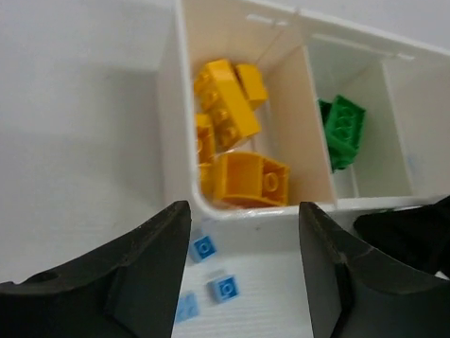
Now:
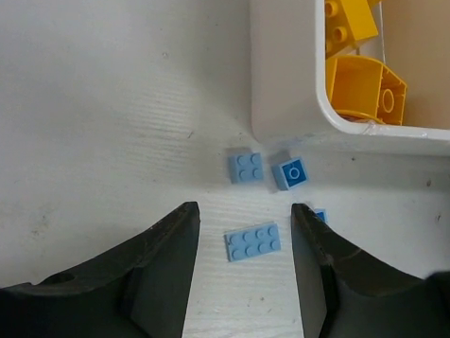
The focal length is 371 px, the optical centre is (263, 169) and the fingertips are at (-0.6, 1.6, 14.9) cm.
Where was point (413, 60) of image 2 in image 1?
[292, 145]
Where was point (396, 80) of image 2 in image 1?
[276, 164]
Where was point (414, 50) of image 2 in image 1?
[292, 138]
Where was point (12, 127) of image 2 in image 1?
out of view
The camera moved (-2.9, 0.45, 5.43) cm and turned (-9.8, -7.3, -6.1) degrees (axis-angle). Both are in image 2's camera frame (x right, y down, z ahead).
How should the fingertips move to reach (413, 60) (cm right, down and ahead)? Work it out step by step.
Same point in image 1: (292, 145)
Lens distortion: small
Corrected for the turn = (292, 145) rotated by (9.8, 7.3, 6.1) degrees = (348, 85)
Disparity in x = 348 - 413 = -65 px
Pixels from centre = 348 - 263 = 85 px
Depth = (focal length * move right - pixels from centre * move ahead) / disparity = (371 * (-2.9) - 85 * 5.43) / (-65) = (-1075.9 - 461.55) / (-65) = -1537.45 / (-65) = 23.7 cm
Right of the camera = (x - centre x) * depth / focal length = (413 - 263) * 23.7 / 371 = 9.6 cm
Down from the camera = (y - centre y) * depth / focal length = (60 - 169) * 23.7 / 371 = -7.0 cm
Offset = (right, down, depth) - fingertips = (9.6, -7.0, 23.7) - (-0.6, 1.6, 14.9) = (10.2, -8.6, 8.8) cm
Would closing now pinch that exact spot? no
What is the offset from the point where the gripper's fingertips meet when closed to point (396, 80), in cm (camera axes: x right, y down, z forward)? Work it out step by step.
Same point in image 1: (276, 164)
Lens distortion: small
Corrected for the turn = (276, 164) rotated by (9.8, 7.3, 6.1) degrees = (328, 103)
Disparity in x = 328 - 396 = -68 px
Pixels from centre = 328 - 263 = 65 px
Depth = (focal length * move right - pixels from centre * move ahead) / disparity = (371 * (-2.9) - 65 * 5.43) / (-68) = (-1075.9 - 352.95) / (-68) = -1428.85 / (-68) = 21.0 cm
Right of the camera = (x - centre x) * depth / focal length = (396 - 263) * 21.0 / 371 = 7.5 cm
Down from the camera = (y - centre y) * depth / focal length = (80 - 169) * 21.0 / 371 = -5.0 cm
Offset = (right, down, depth) - fingertips = (7.5, -5.0, 21.0) - (-0.6, 1.6, 14.9) = (8.1, -6.6, 6.1) cm
Would closing now pinch that exact spot? no
